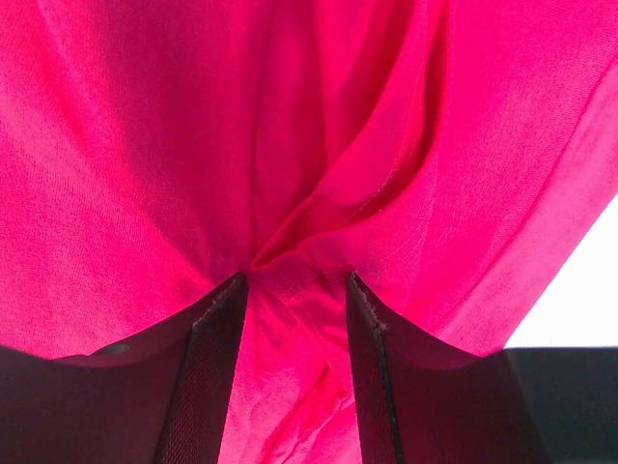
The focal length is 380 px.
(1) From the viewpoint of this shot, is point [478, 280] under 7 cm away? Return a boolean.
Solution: false
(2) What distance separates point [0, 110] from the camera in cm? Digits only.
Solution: 10.6
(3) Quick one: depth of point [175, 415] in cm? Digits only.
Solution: 6.8
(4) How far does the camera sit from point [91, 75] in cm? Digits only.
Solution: 10.7
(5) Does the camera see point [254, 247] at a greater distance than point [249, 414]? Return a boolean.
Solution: false
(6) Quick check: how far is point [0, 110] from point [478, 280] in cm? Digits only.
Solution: 18.1
